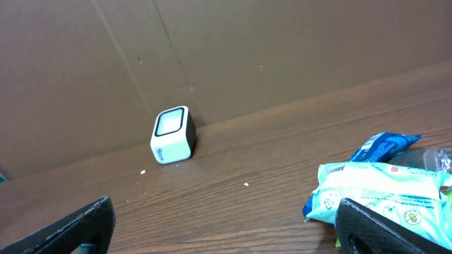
What distance lies between the blue packet seen at (x=386, y=143) and the tips of the gripper? (Unit: millimeters) Roughly is fine. Answer in JSON.
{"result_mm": 300}
